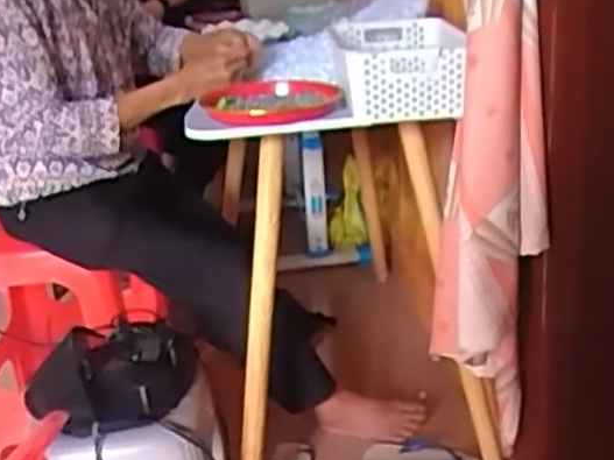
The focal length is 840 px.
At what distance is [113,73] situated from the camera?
1558 mm

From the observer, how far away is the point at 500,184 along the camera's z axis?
1.200 metres

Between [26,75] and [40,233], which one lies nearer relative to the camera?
[26,75]

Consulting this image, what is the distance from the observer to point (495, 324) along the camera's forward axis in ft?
4.043

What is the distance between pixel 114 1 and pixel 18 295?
2.135ft

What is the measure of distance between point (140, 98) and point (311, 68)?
30.5 centimetres

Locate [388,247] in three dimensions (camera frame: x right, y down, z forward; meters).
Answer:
(0.241, 0.052, 2.482)

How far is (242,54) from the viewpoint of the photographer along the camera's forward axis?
1.518 meters

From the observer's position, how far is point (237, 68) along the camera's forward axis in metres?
1.492

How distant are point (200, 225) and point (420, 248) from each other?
0.925 m

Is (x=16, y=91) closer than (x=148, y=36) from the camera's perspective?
Yes

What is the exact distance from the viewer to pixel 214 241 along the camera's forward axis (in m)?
1.536

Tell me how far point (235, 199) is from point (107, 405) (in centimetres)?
110.6

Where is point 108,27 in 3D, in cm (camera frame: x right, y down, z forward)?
(-36.2, -37.4, 158.5)

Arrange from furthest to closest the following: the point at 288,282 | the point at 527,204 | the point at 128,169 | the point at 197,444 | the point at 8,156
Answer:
the point at 288,282 > the point at 128,169 > the point at 8,156 > the point at 197,444 > the point at 527,204

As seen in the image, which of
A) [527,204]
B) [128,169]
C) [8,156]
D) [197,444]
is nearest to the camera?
[527,204]

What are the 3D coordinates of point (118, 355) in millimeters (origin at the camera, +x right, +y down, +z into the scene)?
(-302, 202, 1416)

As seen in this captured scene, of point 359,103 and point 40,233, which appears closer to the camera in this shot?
point 359,103

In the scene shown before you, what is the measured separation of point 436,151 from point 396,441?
65.0 cm

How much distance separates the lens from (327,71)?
1470 mm

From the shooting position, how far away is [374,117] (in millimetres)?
1254

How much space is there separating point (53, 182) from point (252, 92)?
0.372 meters

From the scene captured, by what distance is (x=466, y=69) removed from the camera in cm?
121.5
